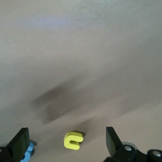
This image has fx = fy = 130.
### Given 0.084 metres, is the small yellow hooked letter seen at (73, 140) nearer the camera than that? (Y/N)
N

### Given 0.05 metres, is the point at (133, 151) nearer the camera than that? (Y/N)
N

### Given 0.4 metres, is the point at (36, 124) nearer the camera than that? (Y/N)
Y

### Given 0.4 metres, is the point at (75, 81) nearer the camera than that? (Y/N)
Y

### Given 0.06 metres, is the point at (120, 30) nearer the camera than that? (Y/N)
N

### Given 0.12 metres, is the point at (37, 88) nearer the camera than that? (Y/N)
N

